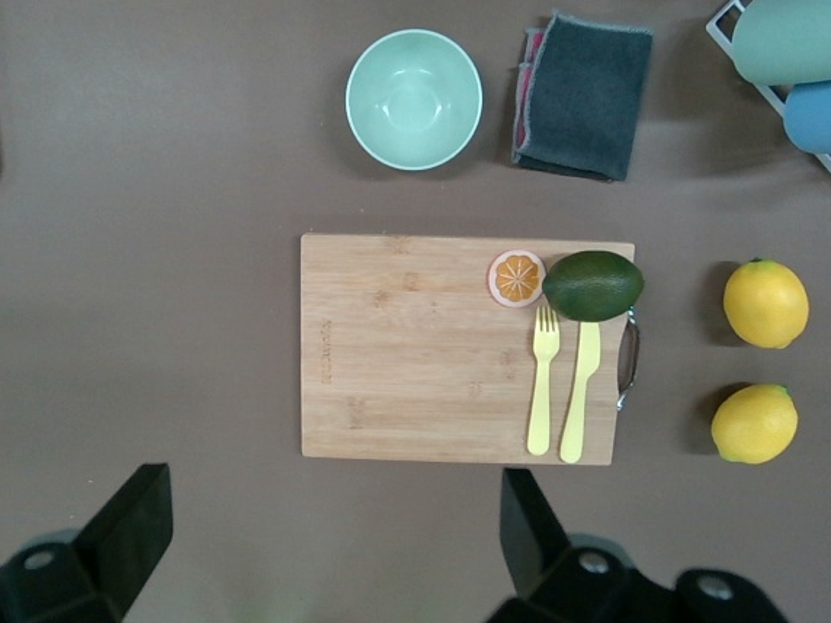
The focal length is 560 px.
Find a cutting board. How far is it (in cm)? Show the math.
Pixel: (462, 349)
Endpoints: (462, 461), (468, 239)
Apparent size = sqrt((468 - 462)^2 + (461 - 239)^2) = 222 px
Physical size ≈ 23.6 cm
Depth = focal length * physical size / apparent size = 560 * 23.6 / 222 = 59.5 cm
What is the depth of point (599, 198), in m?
0.556
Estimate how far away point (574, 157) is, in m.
0.522
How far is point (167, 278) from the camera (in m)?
0.583
